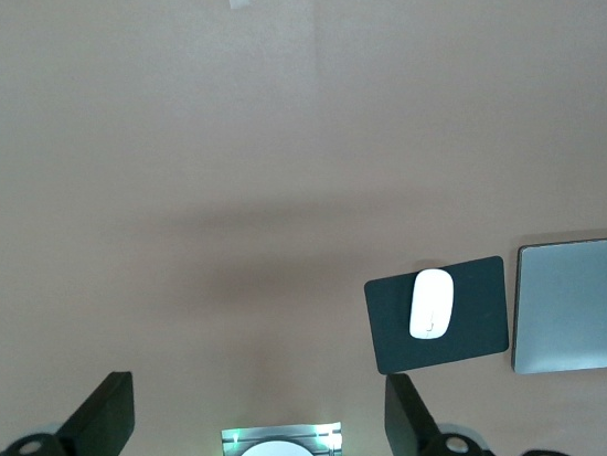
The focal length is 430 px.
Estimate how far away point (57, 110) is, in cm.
55.8
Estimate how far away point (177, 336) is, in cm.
64.6
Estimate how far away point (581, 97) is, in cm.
56.0
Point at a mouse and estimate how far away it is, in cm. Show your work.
Position in the image: (432, 301)
Opposite edges: (411, 302), (451, 306)
Span in pixels = sqrt((451 - 411)**2 + (306 - 302)**2) = 40 px
Physical span ~ 5.8 cm
Depth = focal length * physical span / span in pixels = 430 * 5.8 / 40 = 62.4 cm
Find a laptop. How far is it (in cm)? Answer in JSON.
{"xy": [576, 287], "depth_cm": 62.5}
